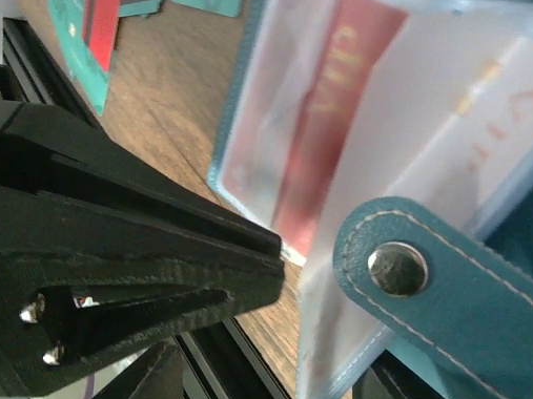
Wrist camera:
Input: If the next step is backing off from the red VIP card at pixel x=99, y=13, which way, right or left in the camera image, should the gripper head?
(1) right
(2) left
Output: 1
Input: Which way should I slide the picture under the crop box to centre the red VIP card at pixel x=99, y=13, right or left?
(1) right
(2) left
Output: 1
